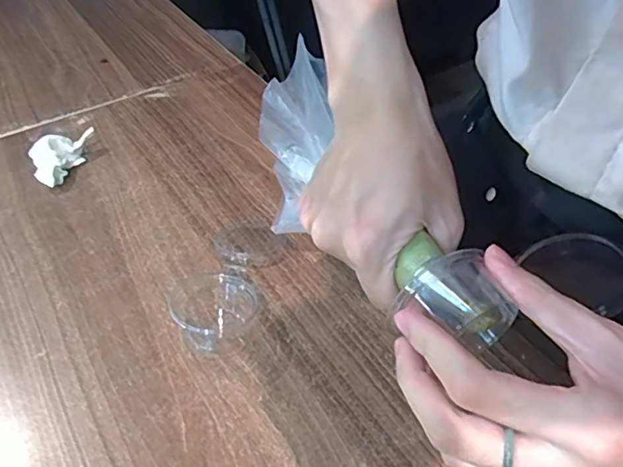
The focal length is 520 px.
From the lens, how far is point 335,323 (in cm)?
38.4

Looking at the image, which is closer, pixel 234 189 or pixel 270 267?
pixel 270 267

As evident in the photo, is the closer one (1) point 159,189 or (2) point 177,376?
(2) point 177,376

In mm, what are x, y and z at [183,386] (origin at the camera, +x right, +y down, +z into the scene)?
(-85, 102, 344)

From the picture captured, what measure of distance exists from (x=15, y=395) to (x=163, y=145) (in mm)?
278

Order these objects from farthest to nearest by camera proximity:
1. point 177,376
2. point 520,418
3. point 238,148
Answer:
1. point 238,148
2. point 177,376
3. point 520,418

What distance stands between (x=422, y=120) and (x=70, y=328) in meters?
0.28

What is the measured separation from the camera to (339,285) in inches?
16.10

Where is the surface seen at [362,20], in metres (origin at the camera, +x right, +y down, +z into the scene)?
(0.028, -0.118, 0.293)

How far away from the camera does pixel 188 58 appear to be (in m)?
0.65

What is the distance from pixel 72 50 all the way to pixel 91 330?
17.67 inches

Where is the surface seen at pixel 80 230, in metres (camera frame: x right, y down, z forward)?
(-0.198, -0.003, 0.437)

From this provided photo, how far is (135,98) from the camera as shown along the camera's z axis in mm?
584

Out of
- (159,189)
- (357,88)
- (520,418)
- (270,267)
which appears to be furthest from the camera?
(159,189)

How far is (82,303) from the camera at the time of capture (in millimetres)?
385

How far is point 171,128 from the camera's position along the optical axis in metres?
0.54

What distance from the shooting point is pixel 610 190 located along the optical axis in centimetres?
25.2

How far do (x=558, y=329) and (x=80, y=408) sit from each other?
0.929 ft

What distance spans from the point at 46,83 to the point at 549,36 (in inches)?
21.76

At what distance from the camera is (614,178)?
0.823 ft

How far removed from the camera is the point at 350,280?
411 millimetres

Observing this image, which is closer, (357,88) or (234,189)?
(357,88)

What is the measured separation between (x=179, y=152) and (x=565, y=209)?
1.150 ft
